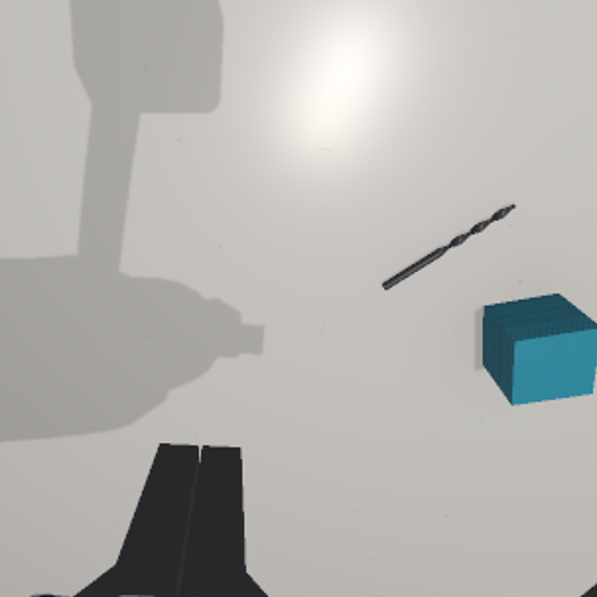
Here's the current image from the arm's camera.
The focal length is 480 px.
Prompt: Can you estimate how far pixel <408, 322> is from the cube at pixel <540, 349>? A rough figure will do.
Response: 52 mm.

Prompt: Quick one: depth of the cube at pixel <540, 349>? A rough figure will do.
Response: 194 mm.

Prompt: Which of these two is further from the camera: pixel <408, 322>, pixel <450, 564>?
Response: Pixel <450, 564>.

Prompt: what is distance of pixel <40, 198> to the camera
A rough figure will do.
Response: 187 mm.

